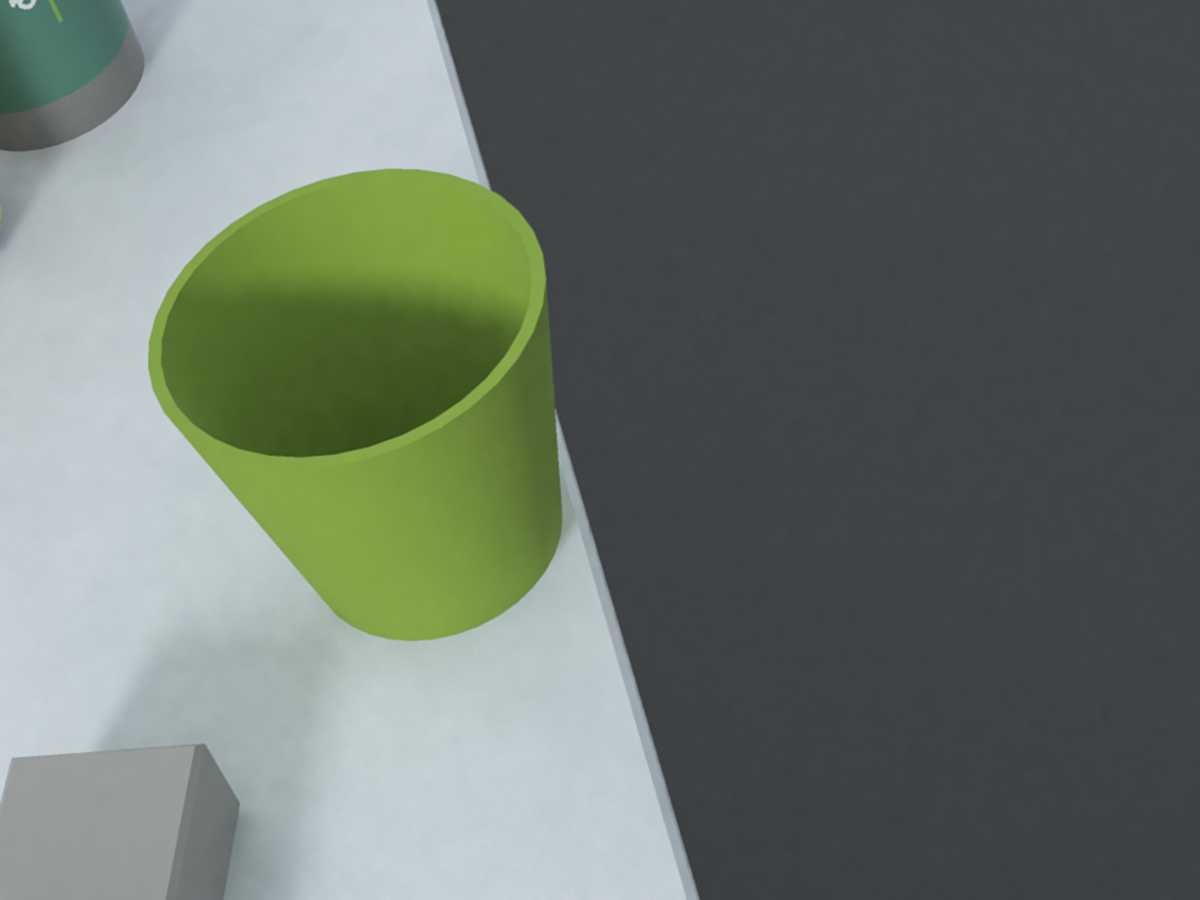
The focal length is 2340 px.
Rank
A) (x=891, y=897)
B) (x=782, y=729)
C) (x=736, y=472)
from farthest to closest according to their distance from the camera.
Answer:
(x=736, y=472) > (x=782, y=729) > (x=891, y=897)

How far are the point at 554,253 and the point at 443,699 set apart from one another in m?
1.103

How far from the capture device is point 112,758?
0.506 m

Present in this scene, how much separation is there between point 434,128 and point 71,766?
0.770ft

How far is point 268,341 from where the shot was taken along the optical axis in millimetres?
547

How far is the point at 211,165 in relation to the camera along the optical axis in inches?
26.54

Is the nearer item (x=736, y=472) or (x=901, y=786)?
(x=901, y=786)

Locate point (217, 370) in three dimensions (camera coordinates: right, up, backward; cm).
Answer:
(-8.7, 1.8, -53.3)

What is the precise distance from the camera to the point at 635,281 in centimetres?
158.5

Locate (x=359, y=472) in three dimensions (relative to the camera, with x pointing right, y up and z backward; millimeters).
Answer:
(-49, -5, -480)

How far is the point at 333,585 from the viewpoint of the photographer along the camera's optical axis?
529mm

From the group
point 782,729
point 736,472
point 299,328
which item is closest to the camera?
point 299,328

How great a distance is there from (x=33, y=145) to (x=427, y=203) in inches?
8.21

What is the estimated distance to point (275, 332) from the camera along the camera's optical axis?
54.7cm

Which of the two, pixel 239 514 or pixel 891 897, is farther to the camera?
pixel 891 897

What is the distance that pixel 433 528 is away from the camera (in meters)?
0.505

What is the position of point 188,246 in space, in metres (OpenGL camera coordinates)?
(-0.115, 0.057, -0.653)

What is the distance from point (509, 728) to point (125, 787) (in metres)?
0.085

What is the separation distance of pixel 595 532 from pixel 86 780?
0.951 meters

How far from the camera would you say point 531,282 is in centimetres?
50.6

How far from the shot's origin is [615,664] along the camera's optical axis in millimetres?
529

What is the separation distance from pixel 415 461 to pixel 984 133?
3.898ft

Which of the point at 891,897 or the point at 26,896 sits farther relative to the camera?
the point at 891,897
